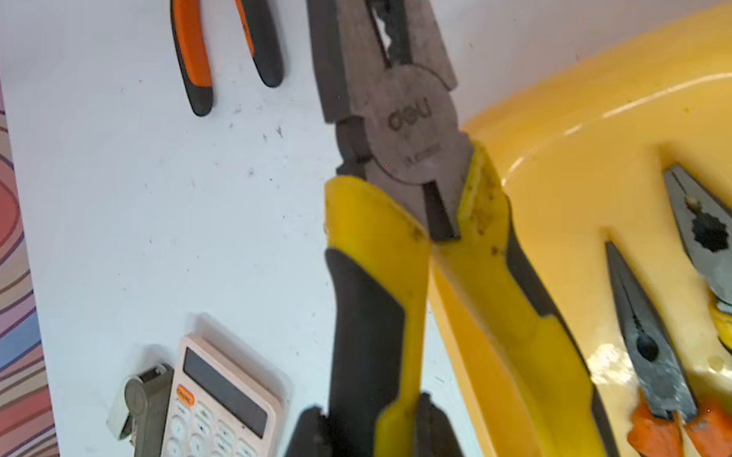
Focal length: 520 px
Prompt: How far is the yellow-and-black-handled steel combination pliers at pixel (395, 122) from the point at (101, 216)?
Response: 38.8 cm

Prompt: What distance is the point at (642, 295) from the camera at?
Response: 22.6 cm

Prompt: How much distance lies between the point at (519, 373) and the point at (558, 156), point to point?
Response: 15.4 cm

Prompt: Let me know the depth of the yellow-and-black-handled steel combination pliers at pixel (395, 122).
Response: 8.9 cm

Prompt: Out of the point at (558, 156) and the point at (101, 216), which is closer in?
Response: the point at (558, 156)

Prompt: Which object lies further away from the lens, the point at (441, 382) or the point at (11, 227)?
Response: the point at (11, 227)

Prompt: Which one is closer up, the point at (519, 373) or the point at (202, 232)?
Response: the point at (519, 373)

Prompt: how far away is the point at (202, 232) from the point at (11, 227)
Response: 28.7 cm

